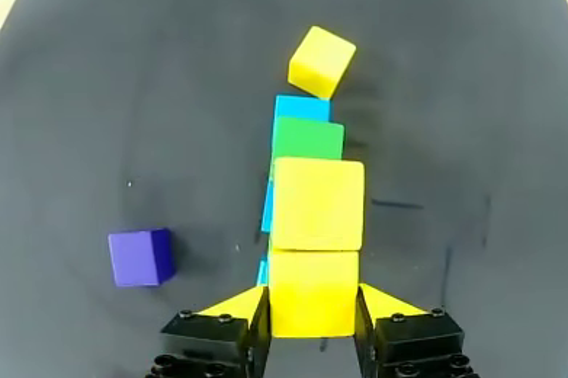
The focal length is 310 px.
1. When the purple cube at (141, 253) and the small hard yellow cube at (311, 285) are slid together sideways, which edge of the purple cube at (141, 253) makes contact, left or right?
right
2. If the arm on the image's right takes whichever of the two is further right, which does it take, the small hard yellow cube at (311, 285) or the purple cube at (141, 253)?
the small hard yellow cube
